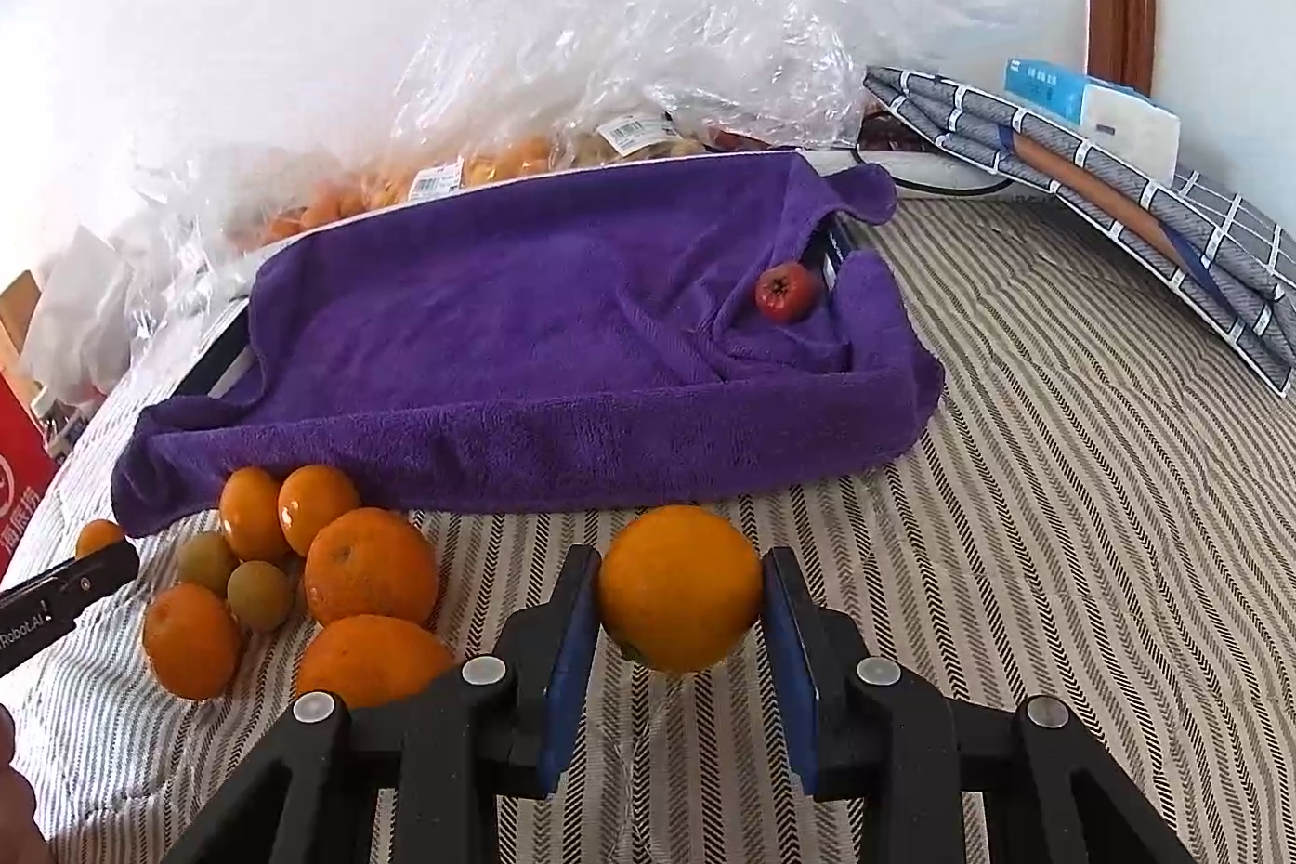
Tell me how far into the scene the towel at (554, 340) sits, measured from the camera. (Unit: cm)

23.7

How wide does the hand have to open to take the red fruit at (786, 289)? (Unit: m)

0.025

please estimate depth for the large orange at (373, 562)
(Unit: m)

0.136

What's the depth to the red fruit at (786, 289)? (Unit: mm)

212

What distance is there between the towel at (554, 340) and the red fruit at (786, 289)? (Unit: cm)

9.9

